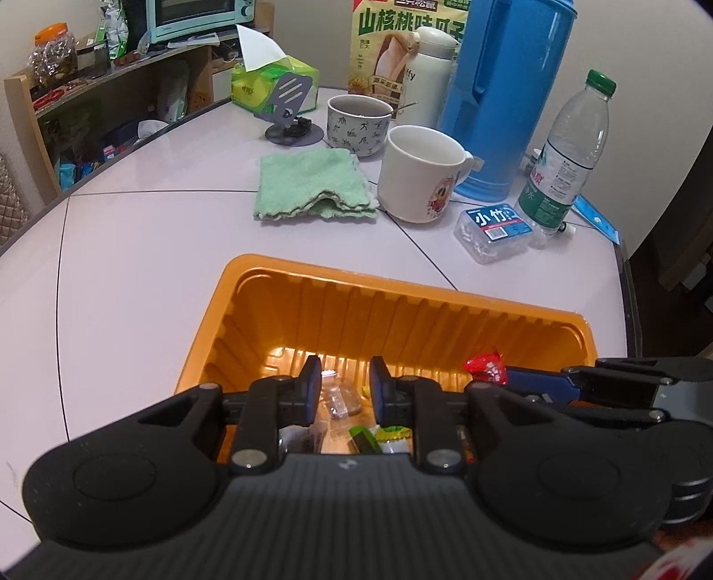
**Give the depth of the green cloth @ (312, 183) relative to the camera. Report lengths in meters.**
0.338

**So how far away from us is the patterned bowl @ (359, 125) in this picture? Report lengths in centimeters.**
38.1

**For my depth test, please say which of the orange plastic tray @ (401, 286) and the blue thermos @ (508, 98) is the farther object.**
blue thermos

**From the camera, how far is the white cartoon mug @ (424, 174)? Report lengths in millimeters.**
298

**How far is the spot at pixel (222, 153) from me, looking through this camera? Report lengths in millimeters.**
411

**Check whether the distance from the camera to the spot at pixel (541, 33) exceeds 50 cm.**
Nope

